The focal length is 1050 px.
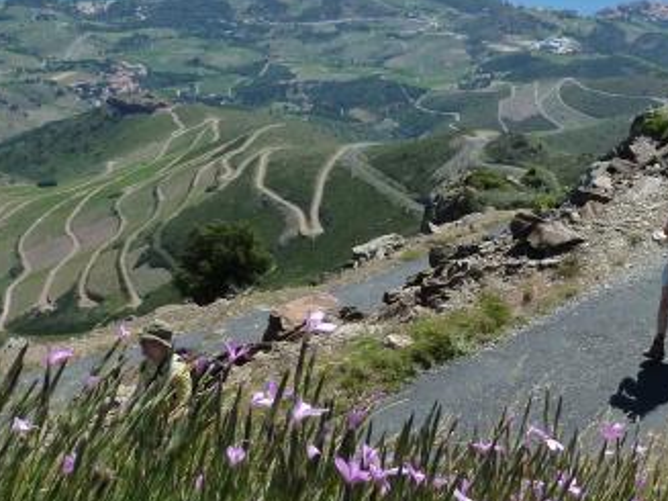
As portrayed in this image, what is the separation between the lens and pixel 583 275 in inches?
670

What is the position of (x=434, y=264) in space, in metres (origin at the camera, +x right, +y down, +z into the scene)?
(2.05, 0.29, 21.40)

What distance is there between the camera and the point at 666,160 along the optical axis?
2321 cm

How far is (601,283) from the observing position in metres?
16.6

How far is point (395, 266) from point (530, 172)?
1092cm

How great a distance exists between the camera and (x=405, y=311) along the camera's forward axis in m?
17.0

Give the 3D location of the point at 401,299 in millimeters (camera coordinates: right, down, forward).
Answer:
(1167, 814, 17954)

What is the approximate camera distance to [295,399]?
225 centimetres

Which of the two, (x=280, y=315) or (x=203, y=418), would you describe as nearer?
(x=203, y=418)

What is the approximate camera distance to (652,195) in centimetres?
2019

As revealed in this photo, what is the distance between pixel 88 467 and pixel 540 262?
16.0 meters

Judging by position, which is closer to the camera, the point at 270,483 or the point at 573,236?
the point at 270,483

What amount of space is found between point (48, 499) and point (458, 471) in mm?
941

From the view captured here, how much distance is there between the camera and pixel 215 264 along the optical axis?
42.3 m

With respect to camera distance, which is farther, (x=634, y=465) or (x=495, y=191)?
(x=495, y=191)

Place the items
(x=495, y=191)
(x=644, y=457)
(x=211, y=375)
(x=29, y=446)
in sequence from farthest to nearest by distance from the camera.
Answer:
(x=495, y=191), (x=644, y=457), (x=211, y=375), (x=29, y=446)

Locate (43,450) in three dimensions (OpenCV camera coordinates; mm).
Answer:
(-580, 399, 2337)

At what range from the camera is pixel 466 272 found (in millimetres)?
17881

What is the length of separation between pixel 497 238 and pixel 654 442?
17.2 m

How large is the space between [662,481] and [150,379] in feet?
5.78

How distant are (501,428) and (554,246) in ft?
52.2

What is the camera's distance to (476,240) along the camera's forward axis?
80.4ft

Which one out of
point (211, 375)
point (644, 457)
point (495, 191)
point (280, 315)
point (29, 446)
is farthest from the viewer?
point (495, 191)
